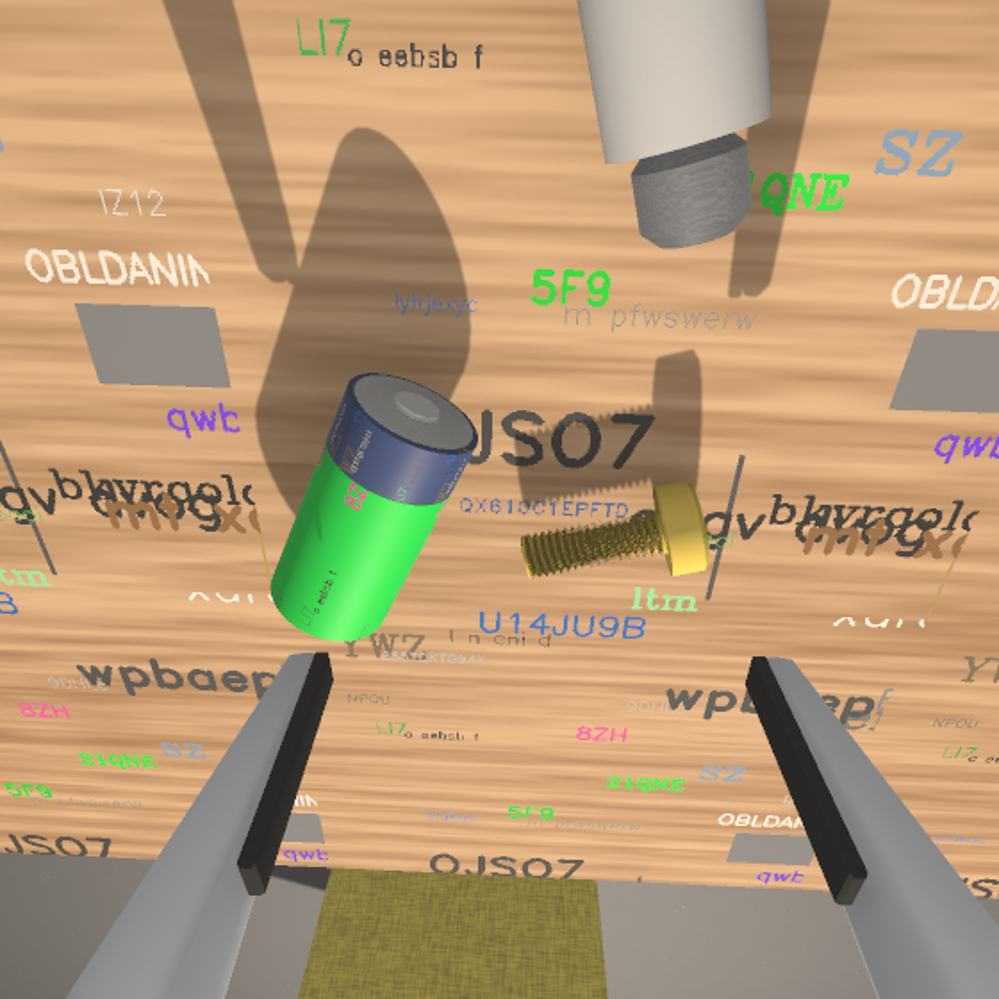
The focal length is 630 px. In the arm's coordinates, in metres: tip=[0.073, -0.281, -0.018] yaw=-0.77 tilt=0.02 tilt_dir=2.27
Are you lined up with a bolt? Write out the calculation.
Bolt: at (644, 532)
Going straight down, the gripper lands at: (535, 550)
Error right in the picture ≈ 0.022 m
Error up in the picture ≈ 0.013 m
Picture right, in the arm's axes = (cos(yaw), sin(yaw)) = (cos(-0.77), sin(-0.77)) = (0.718, -0.696)
Picture up, in the arm's axes = (-sin(yaw), cos(yaw)) = (0.696, 0.718)
Move = error right · picture right + error up · picture up = 0.022 · (0.718, -0.696) + 0.013 · (0.696, 0.718) = (0.025, -0.006) m
New position = tip + move = (0.073, -0.281) + (0.025, -0.006) = (0.098, -0.287) m
Length of the move = √(0.025² + (-0.006)²) = 0.026 m
Lined up (within 0.02 m)? 0.026 ≥ 0.02, so no
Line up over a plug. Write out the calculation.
Plug: at (677, 102)
Going straight down, the gripper lands at: (535, 550)
Error right in the picture ≈ 0.016 m
Error up in the picture ≈ 0.088 m
Picture right, in the arm's axes = (cos(yaw), sin(yaw)) = (cos(-0.77), sin(-0.77)) = (0.718, -0.696)
Picture up, in the arm's axes = (-sin(yaw), cos(yaw)) = (0.696, 0.718)
Move = error right · picture right + error up · picture up = 0.016 · (0.718, -0.696) + 0.088 · (0.696, 0.718) = (0.073, 0.052) m
New position = tip + move = (0.073, -0.281) + (0.073, 0.052) = (0.146, -0.229) m
Length of the move = √(0.073² + 0.052²) = 0.090 m
Lined up before moving (within 0.02 m)? 0.090 ≥ 0.02, so no
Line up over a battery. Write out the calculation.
Battery: at (370, 505)
Going straight down, the gripper lands at: (535, 550)
Error right in the picture ≈ -0.030 m
Error up in the picture ≈ 0.028 m
Picture right, in the arm's axes = (cos(yaw), sin(yaw)) = (cos(-0.77), sin(-0.77)) = (0.718, -0.696)
Picture up, in the arm's axes = (-sin(yaw), cos(yaw)) = (0.696, 0.718)
Move = error right · picture right + error up · picture up = -0.030 · (0.718, -0.696) + 0.028 · (0.696, 0.718) = (-0.002, 0.041) m
New position = tip + move = (0.073, -0.281) + (-0.002, 0.041) = (0.071, -0.240) m
Length of the move = √((-0.002)² + 0.041²) = 0.041 m
Lined up before moving (within 0.02 m)? 0.041 ≥ 0.02, so no
